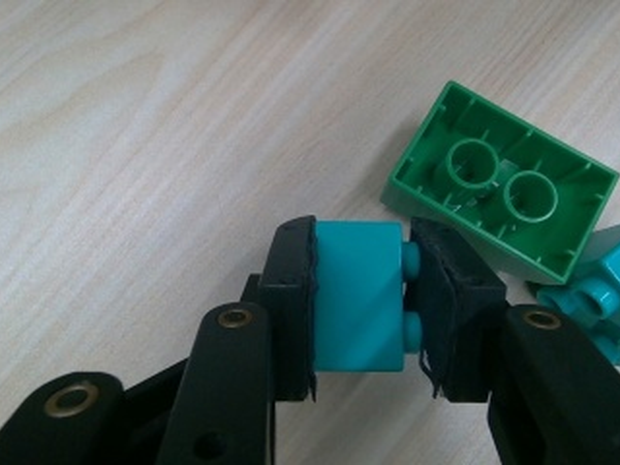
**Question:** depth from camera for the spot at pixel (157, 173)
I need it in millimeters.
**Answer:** 130 millimetres.

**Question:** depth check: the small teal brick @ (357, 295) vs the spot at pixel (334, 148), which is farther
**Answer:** The spot at pixel (334, 148).

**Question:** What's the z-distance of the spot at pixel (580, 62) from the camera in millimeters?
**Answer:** 132 millimetres.

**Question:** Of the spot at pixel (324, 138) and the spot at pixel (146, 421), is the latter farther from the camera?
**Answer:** No.

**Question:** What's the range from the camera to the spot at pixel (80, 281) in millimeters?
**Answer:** 124 millimetres.

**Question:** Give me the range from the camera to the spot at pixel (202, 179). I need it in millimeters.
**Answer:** 129 millimetres.

